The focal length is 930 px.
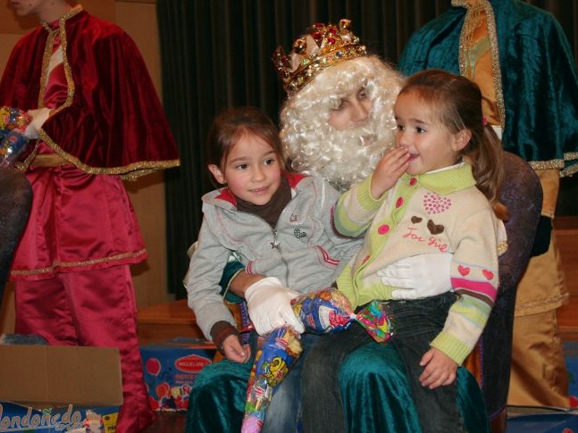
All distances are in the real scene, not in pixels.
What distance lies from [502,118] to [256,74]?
282 centimetres

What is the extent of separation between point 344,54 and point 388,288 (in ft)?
2.80

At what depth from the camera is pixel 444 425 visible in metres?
1.93

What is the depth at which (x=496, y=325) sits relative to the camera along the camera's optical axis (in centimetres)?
222

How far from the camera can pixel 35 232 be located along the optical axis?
3313 millimetres

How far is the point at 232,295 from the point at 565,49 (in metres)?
1.34

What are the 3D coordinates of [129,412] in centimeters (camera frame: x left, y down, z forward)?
(59, 72, 344)

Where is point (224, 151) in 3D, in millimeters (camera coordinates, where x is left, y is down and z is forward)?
(163, -166, 2366)

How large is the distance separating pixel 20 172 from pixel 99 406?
0.96 m

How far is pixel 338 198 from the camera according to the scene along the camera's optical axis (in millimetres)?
2457

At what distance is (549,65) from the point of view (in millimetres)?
2891

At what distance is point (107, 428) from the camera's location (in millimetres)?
3319

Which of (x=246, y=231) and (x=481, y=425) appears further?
(x=246, y=231)

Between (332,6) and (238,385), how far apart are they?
3.47 m

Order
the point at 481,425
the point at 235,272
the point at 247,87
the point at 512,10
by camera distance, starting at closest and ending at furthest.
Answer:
the point at 481,425, the point at 235,272, the point at 512,10, the point at 247,87

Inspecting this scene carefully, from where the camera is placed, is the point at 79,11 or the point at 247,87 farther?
the point at 247,87

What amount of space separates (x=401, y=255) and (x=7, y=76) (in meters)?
2.01

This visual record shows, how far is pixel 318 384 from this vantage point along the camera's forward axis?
2025 millimetres

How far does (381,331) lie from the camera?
2.03m

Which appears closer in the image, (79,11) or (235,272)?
(235,272)

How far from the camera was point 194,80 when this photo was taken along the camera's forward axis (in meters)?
5.69

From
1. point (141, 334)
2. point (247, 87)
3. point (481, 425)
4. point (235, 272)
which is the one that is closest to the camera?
point (481, 425)

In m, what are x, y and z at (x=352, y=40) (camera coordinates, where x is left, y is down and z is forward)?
(-0.19, -0.52, 2.74)
